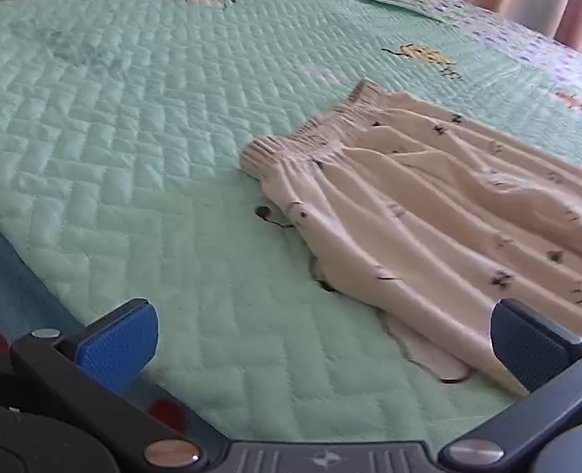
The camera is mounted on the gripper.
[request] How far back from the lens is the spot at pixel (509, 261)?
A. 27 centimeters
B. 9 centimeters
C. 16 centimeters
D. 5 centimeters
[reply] A.
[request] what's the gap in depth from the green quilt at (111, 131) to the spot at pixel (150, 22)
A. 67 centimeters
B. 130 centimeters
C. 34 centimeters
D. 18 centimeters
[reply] D.
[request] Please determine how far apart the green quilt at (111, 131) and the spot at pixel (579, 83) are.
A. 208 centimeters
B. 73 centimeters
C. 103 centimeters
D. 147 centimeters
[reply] C.
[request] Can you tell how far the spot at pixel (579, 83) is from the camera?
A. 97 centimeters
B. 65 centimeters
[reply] A.
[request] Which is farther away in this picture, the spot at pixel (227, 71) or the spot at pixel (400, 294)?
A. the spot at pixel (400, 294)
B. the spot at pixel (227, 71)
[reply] B.
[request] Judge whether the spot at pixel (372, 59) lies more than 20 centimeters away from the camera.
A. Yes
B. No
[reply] A.
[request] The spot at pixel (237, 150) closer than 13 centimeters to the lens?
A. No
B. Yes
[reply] A.
